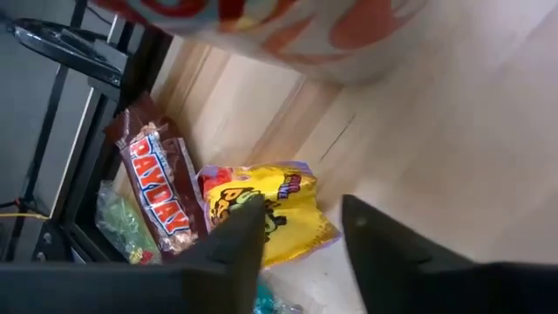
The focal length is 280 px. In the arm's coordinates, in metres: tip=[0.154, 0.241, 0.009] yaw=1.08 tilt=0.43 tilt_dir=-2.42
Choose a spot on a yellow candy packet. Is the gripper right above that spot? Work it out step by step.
Yellow candy packet: pixel (278, 205)
Going straight down, the gripper lands at: (306, 208)
Gap right in the picture: about -0.008 m
Gap up in the picture: about 0.002 m
Picture right, in the arm's axes = (cos(yaw), sin(yaw)) = (cos(1.08), sin(1.08)) = (0.471, 0.882)
Picture up, in the arm's axes = (-sin(yaw), cos(yaw)) = (-0.882, 0.471)
Move = gap right * picture right + gap up * picture up = -0.008 * (0.471, 0.882) + 0.002 * (-0.882, 0.471) = (-0.006, -0.006) m
Target = tip + move = (0.154, 0.241) + (-0.006, -0.006) = (0.148, 0.235) m
Distance to move = sqrt((-0.006)^2 + (-0.006)^2) = 0.008 m
Lined up (within 0.02 m)? 0.008 < 0.02, so yes
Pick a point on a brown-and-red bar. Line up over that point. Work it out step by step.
Brown-and-red bar: pixel (157, 188)
Going straight down, the gripper lands at: (306, 208)
Gap right in the picture: about -0.090 m
Gap up in the picture: about -0.006 m, after correcting for the viewing angle (in raw pixels, the point is above the landing spot)
Picture right, in the arm's axes = (cos(yaw), sin(yaw)) = (cos(1.08), sin(1.08)) = (0.471, 0.882)
Picture up, in the arm's axes = (-sin(yaw), cos(yaw)) = (-0.882, 0.471)
Move = gap right * picture right + gap up * picture up = -0.090 * (0.471, 0.882) + (-0.006) * (-0.882, 0.471) = (-0.037, -0.082) m
Target = tip + move = (0.154, 0.241) + (-0.037, -0.082) = (0.117, 0.159) m
Distance to move = sqrt((-0.037)^2 + (-0.082)^2) = 0.090 m
Lined up already (within 0.02 m)? 0.090 >= 0.02, so no
